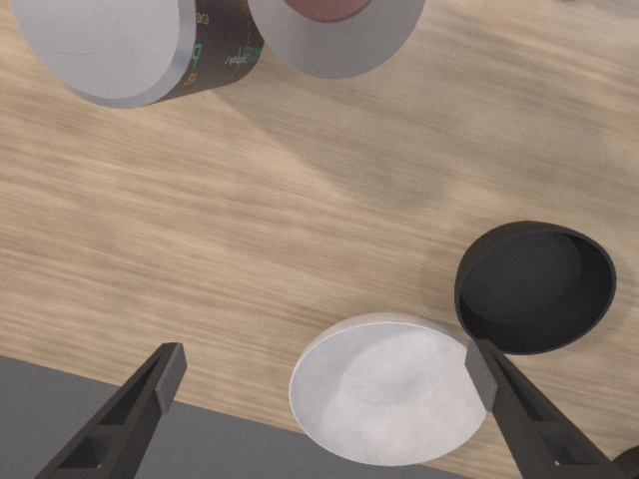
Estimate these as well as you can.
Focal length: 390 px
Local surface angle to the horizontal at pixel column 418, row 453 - 79 degrees
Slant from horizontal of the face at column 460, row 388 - 46 degrees
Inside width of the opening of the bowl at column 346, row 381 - 6.0 inches
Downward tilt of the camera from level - 64 degrees
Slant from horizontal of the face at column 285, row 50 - 60 degrees
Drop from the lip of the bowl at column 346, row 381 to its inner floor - 1.5 inches
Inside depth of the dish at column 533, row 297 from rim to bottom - 1.0 inches
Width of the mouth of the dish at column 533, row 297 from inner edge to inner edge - 3.9 inches
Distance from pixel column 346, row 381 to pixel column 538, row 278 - 7.2 inches
